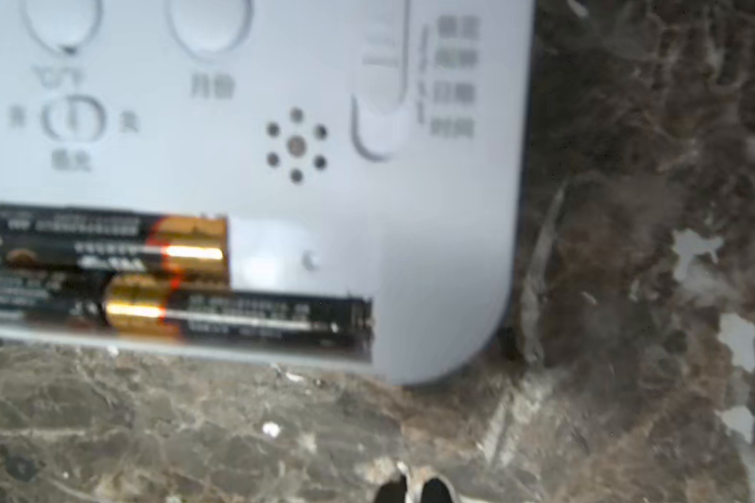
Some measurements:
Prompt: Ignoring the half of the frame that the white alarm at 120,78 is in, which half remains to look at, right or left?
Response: right

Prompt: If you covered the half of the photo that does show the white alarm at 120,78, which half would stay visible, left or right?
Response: right

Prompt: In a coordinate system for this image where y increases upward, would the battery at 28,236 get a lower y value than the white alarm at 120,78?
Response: yes

